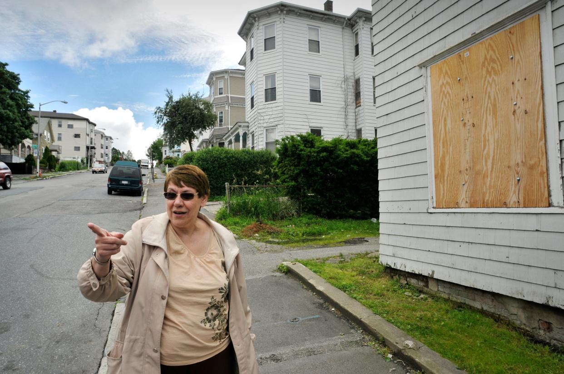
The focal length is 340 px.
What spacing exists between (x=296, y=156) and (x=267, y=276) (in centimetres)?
686

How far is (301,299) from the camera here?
5395mm

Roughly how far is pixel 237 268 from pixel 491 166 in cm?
358

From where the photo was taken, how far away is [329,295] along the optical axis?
17.0 ft

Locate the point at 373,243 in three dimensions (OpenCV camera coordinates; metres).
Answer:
(2.55, 1.57, 9.49)

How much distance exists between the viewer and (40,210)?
13.2 meters

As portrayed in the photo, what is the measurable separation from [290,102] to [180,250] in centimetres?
1927

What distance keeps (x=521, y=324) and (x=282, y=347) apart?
2780 millimetres

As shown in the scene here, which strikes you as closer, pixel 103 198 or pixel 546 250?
pixel 546 250

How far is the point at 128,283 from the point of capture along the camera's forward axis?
2.09m

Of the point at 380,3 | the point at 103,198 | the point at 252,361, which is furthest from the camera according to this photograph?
the point at 103,198

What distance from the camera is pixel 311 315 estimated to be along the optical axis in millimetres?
4750

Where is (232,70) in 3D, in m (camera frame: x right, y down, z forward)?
(-5.17, -12.18, 35.44)

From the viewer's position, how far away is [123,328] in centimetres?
207

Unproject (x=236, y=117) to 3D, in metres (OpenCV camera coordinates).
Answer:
(-4.79, -7.41, 36.12)

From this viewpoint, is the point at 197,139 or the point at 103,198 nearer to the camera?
the point at 103,198

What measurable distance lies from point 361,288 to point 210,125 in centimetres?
2946

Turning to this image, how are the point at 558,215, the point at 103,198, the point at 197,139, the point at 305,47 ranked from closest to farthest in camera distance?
1. the point at 558,215
2. the point at 103,198
3. the point at 305,47
4. the point at 197,139

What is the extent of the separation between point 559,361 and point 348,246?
5773mm

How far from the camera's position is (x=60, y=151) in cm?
7450

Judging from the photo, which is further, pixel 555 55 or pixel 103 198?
pixel 103 198

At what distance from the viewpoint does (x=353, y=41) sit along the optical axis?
22.2 m

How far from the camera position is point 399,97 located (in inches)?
233
